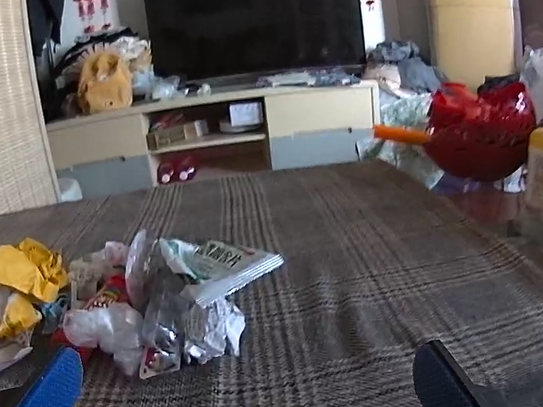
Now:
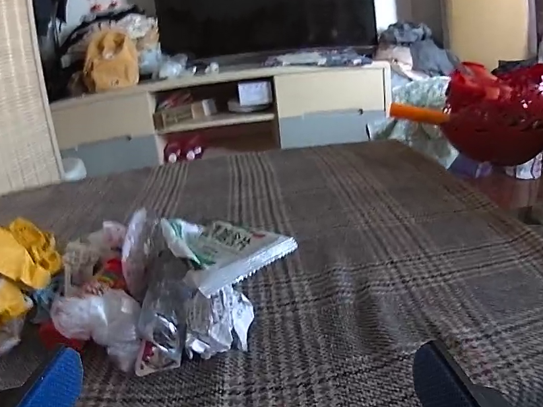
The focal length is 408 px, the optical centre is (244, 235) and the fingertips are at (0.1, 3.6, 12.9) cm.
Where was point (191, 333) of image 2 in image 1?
[189, 340]
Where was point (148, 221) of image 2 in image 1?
[147, 241]
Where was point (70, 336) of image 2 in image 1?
[79, 345]
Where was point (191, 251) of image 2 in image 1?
[187, 268]
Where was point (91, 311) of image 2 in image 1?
[98, 322]
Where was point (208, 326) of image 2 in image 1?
[204, 333]
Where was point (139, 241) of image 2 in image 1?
[140, 259]
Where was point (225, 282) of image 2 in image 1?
[219, 295]
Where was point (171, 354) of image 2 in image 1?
[171, 358]
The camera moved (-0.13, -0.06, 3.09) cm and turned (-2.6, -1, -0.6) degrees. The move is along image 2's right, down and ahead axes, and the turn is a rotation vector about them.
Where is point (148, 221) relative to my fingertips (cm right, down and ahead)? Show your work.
In image 1: (147, 241)
Lens distortion: small
Without the rotation = (147, 241) rotated by (2.6, 1, 0.6) degrees = (154, 222)
Shift in x = 154 − 148 = 6 px, too small to triangulate
Depth ≈ 29.1 cm
Right of the camera ≈ -7.0 cm
Down from the camera ≈ -0.9 cm
Offset = (right, down, depth) − fingertips = (-7.0, -0.9, 29.1) − (0.1, 3.6, 12.9) = (-7.1, -4.5, 16.2) cm
Is that point where the fingertips would close? no
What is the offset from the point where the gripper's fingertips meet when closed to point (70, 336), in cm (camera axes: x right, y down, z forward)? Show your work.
In image 1: (79, 345)
Lens distortion: large, but it mostly cancels out here
Without the rotation = (79, 345) rotated by (2.6, 1, 0.6) degrees = (88, 323)
Shift in x = 88 − 70 = 18 px
Pixels from centre = 88 − 244 = -156 px
Depth = (focal length × move right − pixels from centre × move ahead) / shift = (408 × (-0.13) − (-156) × 3.09) / 18 = (-53.04 − (-482.04)) / 18 = 429 / 18 = 23.8 cm
Right of the camera ≈ -11.2 cm
Down from the camera ≈ 6.5 cm
Offset = (right, down, depth) − fingertips = (-11.2, 6.5, 23.8) − (0.1, 3.6, 12.9) = (-11.3, 2.9, 10.9) cm
Is that point where the fingertips would close? no
